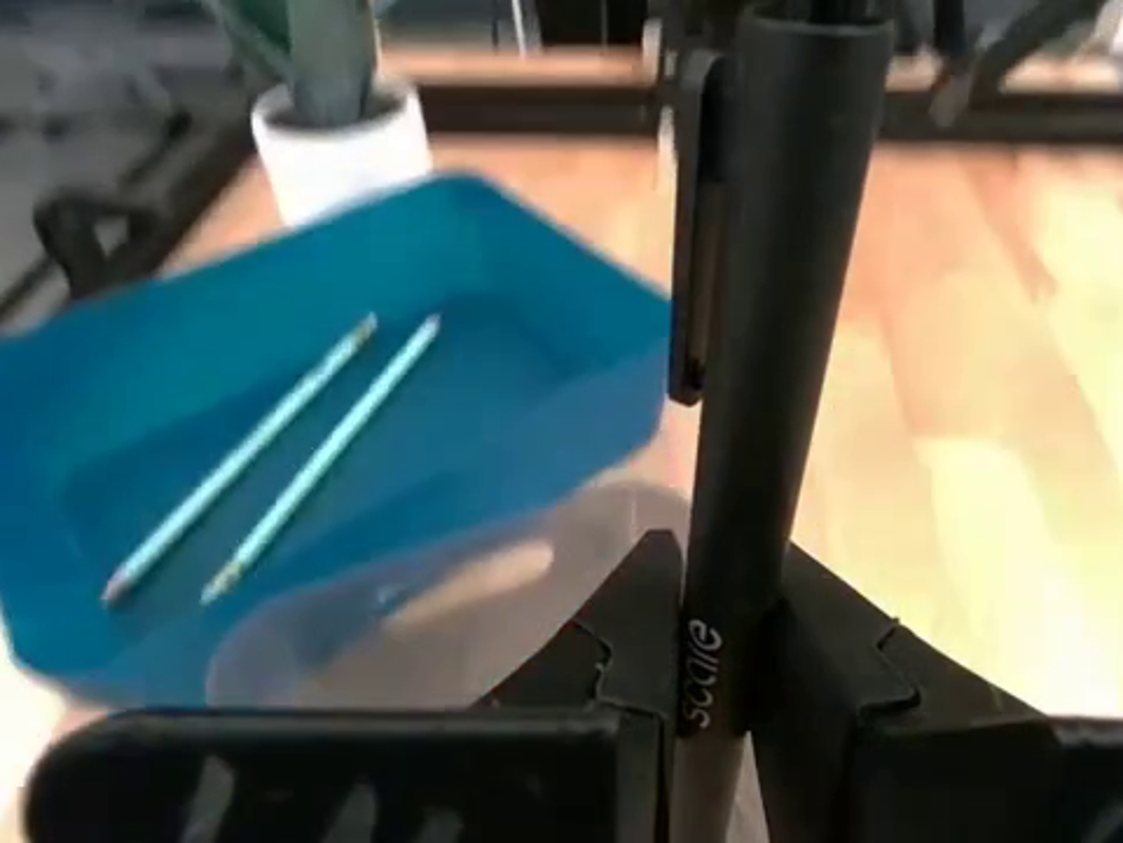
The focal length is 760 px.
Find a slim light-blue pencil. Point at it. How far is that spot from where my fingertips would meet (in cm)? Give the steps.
Where the fingertips would meet: pixel (708, 561), depth ≈ 11.0 cm
Slim light-blue pencil: pixel (223, 476), depth ≈ 33.6 cm
Ahead = object depth - fingertip depth = 33.6 - 11.0 = 22.6 cm
Right of the fingertips ≈ -19.5 cm
Down from the fingertips ≈ 0.2 cm
Total distance = √(ahead² + right² + down²) = √(22.6² + (-19.5)² + 0.2²) = 29.9 cm
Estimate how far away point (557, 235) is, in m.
0.367
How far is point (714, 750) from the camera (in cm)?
8.5
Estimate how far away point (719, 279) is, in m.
0.066
